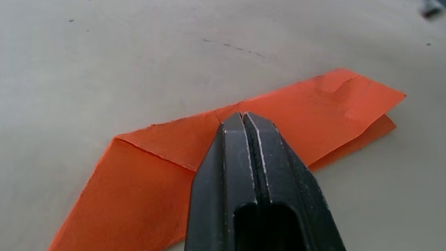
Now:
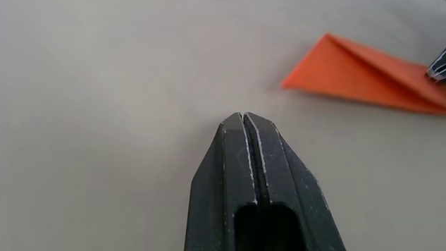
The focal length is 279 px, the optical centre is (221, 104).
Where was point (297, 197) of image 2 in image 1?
on the gripper
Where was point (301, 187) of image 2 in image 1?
on the gripper
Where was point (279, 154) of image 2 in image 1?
on the gripper
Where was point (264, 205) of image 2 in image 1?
on the gripper
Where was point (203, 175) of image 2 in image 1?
on the gripper
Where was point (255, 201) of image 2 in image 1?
on the gripper
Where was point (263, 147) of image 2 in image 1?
on the gripper
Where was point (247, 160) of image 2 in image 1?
on the gripper
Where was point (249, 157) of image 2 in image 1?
on the gripper
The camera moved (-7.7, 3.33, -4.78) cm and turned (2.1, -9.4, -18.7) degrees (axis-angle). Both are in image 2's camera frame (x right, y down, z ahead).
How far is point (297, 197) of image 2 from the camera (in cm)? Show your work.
In image 1: it moves with the camera, so can't triangulate
Depth ≈ 6.0 cm
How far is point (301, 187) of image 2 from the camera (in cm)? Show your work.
In image 1: it moves with the camera, so can't triangulate
Depth ≈ 6.2 cm
